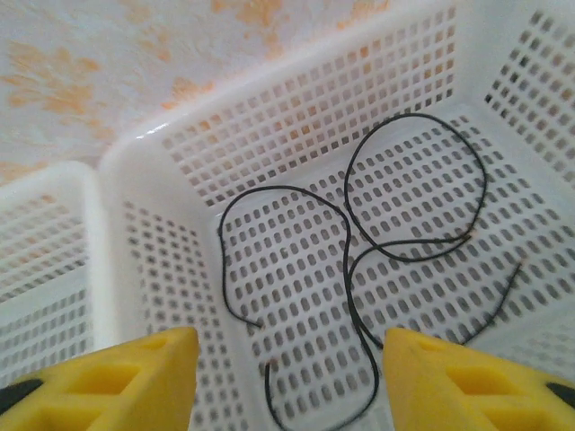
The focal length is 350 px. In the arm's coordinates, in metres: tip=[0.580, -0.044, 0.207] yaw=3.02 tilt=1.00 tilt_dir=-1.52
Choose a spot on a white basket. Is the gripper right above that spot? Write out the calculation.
White basket: pixel (486, 66)
Where the gripper would land: (356, 386)
Offset right in the image ≈ 0.134 m
Offset up in the image ≈ 0.236 m
Image right, in the arm's axes = (cos(yaw), sin(yaw)) = (cos(3.02), sin(3.02)) = (-0.993, 0.121)
Image up, in the arm's axes = (-sin(yaw), cos(yaw)) = (-0.121, -0.993)
Move = offset right · image right + offset up · image up = 0.134 · (-0.993, 0.121) + 0.236 · (-0.121, -0.993) = (-0.162, -0.218) m
Target = tip + move = (0.580, -0.044) + (-0.162, -0.218) = (0.418, -0.262) m
Length of the move = √((-0.162)² + (-0.218)²) = 0.272 m
Lined up (within 0.02 m)? 0.272 ≥ 0.02, so no
